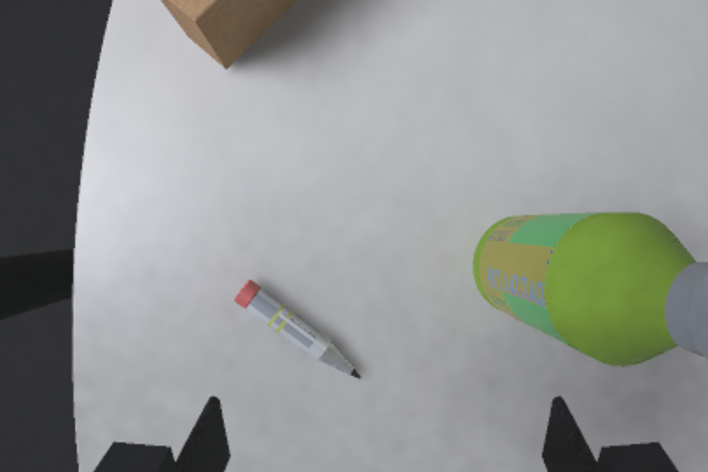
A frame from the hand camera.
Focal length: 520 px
What two moves in the plane at right angles to the fingers would put the TCP in line with the bottle? I'd say 3.1 inches to the right and 0.7 inches up.
What forward advance puts the fingertips level with the bottle? The bottle: 2.3 inches.
need the TCP aimed at the surface at (152, 133), camera frame up or down? The answer is up.
What's the sideways correction so the jaws line up with the marker? From here, 2.1 inches to the left.
